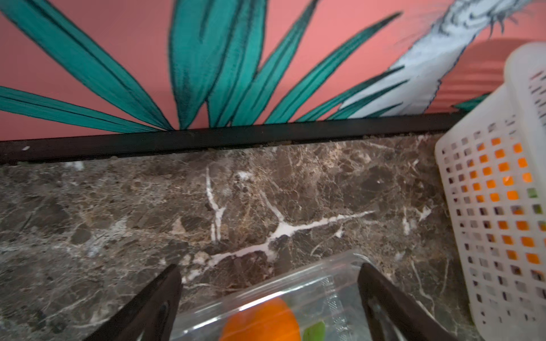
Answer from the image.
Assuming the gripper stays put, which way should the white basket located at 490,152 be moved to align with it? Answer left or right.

Left

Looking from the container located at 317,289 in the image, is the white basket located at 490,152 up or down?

Up

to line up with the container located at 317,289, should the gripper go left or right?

Right

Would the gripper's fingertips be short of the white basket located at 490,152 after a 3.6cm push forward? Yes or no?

Yes

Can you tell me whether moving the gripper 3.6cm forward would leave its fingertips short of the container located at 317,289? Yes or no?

Yes

